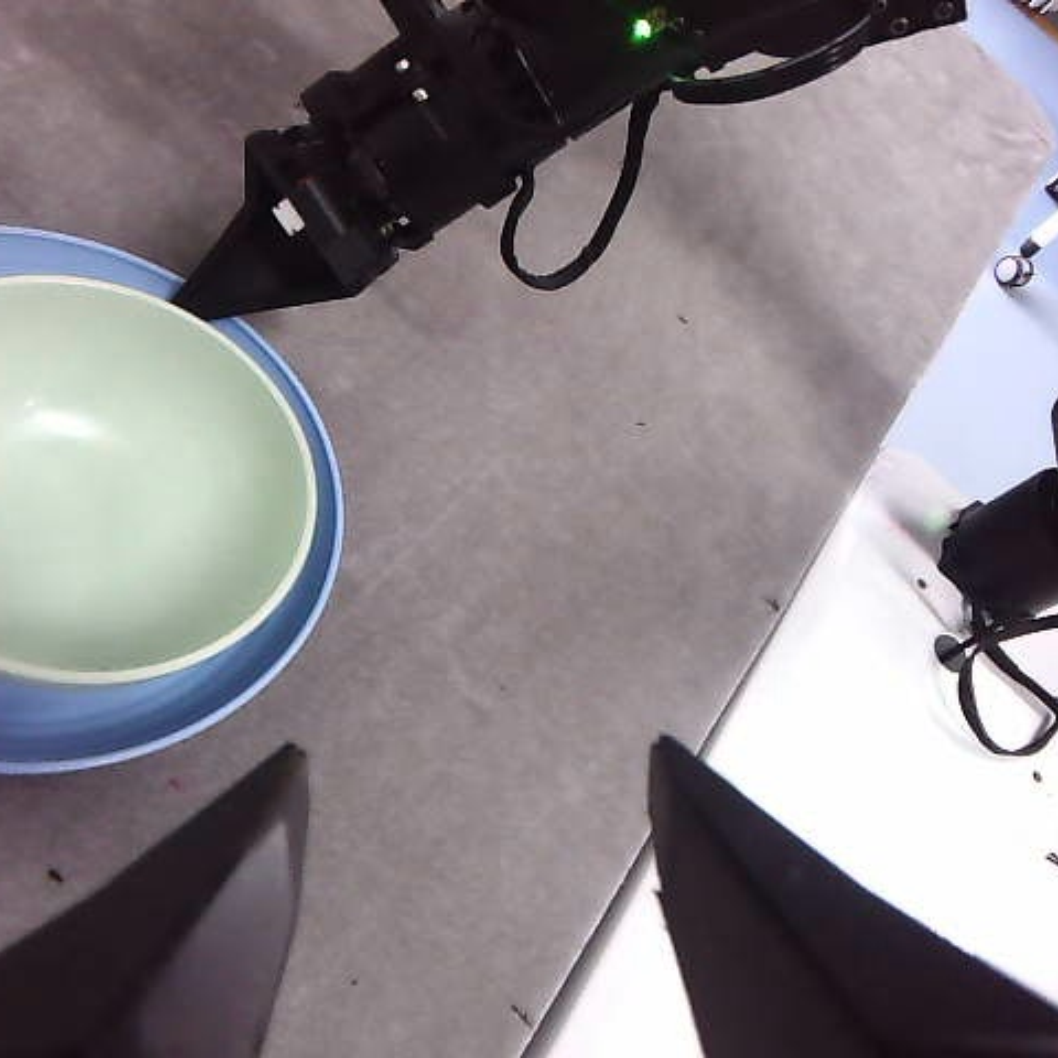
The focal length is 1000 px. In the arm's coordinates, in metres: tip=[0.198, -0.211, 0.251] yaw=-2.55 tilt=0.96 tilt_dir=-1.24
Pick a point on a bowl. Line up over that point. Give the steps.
Bowl: at (65, 474)
Going straight down, the gripper lands at: (228, 1000)
Error right in the image ≈ -0.080 m
Error up in the image ≈ 0.157 m
Image right, in the arm's axes = (cos(yaw), sin(yaw)) = (cos(-2.55), sin(-2.55)) = (-0.830, -0.558)
Image up, in the arm's axes = (-sin(yaw), cos(yaw)) = (0.558, -0.830)
Move = error right · image right + error up · image up = -0.080 · (-0.830, -0.558) + 0.157 · (0.558, -0.830) = (0.154, -0.086) m
Goal = tip + move = (0.198, -0.211) + (0.154, -0.086) = (0.352, -0.297) m
Distance to move = √(0.154² + (-0.086)²) = 0.176 m
Lined up before moving (within 0.02 m)? 0.176 ≥ 0.02, so no
